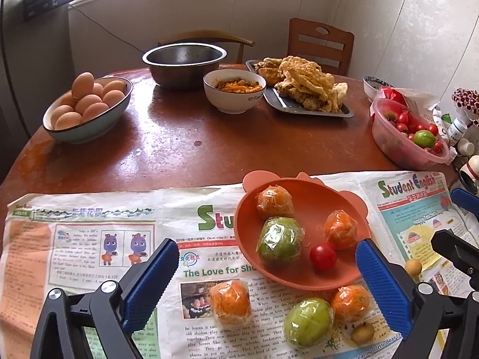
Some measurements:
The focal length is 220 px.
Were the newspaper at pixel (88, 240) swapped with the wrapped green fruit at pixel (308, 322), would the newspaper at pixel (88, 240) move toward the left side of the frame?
no

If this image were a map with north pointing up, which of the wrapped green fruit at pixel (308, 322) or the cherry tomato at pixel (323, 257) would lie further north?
the cherry tomato

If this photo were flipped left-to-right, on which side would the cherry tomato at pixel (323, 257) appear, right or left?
left

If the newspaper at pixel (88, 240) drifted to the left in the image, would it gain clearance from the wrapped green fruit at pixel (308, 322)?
yes

